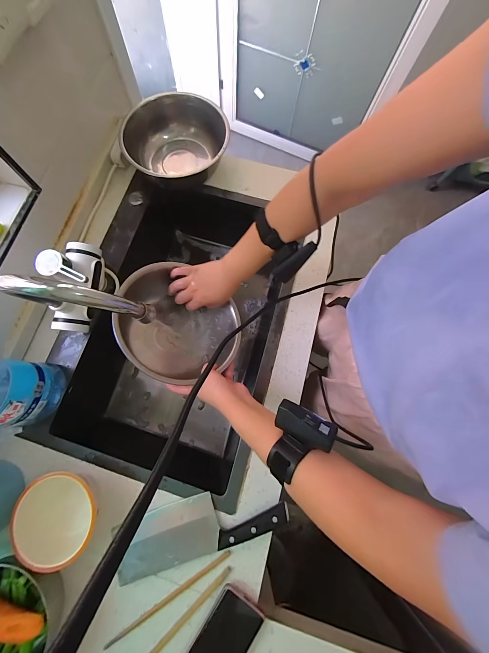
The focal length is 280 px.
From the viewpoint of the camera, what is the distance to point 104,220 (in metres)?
0.625

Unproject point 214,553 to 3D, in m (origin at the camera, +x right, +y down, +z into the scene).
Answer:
(-0.056, 0.385, 0.508)

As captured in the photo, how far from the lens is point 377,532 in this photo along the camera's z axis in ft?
0.926

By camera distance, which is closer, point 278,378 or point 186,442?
point 278,378

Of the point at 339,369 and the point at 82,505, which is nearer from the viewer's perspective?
the point at 339,369

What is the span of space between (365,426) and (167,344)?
37.1 cm

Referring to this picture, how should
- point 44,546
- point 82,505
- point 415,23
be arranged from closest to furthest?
point 44,546
point 82,505
point 415,23

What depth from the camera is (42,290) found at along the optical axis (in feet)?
0.939

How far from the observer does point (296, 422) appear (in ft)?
1.126

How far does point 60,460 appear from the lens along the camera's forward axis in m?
0.517

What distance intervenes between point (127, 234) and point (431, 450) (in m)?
0.647

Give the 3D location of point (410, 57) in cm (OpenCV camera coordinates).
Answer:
(60.6, -99.9, 99.6)

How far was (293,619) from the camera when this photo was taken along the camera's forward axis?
1.715 feet

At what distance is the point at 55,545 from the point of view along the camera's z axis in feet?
1.533

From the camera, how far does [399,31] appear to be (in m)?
1.061

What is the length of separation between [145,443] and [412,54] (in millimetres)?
1562

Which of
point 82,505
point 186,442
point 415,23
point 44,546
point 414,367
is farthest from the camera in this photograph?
point 415,23

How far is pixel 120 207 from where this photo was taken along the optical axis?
0.626 metres

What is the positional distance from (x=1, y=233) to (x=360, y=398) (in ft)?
2.125

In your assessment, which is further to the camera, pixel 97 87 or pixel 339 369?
pixel 97 87

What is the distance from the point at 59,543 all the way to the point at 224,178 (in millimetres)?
794

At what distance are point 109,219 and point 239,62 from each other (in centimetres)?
113.9

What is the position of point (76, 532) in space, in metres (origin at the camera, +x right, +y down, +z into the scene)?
(-0.298, 0.355, 0.495)
